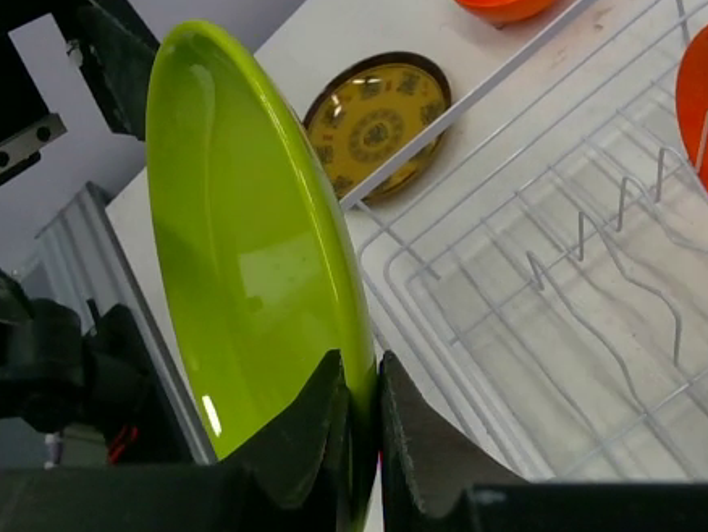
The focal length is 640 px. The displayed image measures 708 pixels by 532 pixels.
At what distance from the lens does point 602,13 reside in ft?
1.620

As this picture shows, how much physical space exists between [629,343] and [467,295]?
0.383 ft

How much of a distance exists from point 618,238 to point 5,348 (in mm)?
445

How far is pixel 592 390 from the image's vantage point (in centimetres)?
39.3

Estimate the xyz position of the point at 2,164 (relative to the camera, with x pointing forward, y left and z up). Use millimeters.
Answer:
(237, 130, 38)

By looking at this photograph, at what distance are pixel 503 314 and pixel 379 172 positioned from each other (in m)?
0.135

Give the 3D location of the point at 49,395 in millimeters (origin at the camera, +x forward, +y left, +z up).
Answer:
(479, 228, -97)

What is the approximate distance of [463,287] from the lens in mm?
466

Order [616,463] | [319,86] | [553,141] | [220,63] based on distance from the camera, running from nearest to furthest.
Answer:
[220,63]
[616,463]
[553,141]
[319,86]

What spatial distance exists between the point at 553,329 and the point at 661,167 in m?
0.126

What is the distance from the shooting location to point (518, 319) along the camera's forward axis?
1.425 ft

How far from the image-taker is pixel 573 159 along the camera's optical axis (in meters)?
0.459

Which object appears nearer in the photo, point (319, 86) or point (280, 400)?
point (280, 400)

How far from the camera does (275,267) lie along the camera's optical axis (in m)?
0.195

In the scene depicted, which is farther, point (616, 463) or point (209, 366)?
point (616, 463)

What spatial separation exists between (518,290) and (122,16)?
31.0 centimetres

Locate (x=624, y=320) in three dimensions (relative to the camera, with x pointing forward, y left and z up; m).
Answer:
(0.398, -0.172, -0.035)

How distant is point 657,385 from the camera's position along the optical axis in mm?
375

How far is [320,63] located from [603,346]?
0.398 metres

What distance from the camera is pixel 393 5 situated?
2.026 feet

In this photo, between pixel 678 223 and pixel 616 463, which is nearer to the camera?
pixel 616 463

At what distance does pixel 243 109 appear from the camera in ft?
0.583

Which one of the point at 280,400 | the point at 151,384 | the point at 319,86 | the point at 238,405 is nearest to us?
the point at 280,400
